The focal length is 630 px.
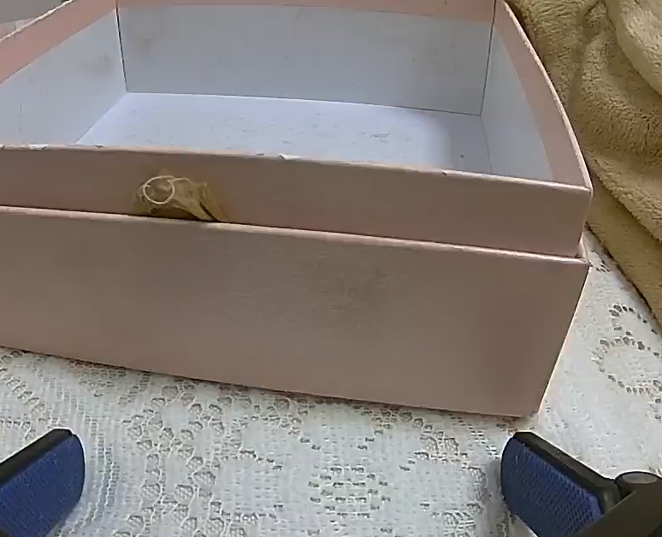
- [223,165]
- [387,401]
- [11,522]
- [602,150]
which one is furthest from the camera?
[602,150]

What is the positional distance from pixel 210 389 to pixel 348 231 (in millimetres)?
64

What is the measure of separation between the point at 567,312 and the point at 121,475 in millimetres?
113

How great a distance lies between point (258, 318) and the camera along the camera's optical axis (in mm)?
152

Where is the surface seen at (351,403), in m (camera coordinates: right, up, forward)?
(0.006, -0.036, 0.168)

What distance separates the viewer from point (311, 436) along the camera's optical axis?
0.159 metres

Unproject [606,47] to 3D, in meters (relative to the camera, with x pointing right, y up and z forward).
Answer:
(0.120, 0.096, 0.248)

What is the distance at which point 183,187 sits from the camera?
5.28 inches

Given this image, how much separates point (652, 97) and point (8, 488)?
24.5 cm

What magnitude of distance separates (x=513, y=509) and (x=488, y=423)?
0.100 ft

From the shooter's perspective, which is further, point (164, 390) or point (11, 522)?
point (164, 390)

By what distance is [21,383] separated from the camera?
0.546 ft

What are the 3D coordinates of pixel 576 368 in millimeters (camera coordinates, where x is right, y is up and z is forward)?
(75, -30, 182)

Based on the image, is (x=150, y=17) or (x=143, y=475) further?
(x=150, y=17)

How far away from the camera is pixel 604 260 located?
22.8 centimetres

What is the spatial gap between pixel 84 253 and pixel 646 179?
194 mm

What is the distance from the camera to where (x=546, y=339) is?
0.145 m

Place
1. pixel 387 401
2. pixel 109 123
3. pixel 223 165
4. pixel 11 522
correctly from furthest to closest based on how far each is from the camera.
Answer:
pixel 109 123, pixel 387 401, pixel 223 165, pixel 11 522

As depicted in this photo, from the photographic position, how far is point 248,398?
168 mm

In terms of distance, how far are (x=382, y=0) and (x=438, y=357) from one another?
0.204 meters

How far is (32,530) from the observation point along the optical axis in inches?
3.99

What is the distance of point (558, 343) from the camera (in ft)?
0.476

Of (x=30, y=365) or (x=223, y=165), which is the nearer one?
(x=223, y=165)
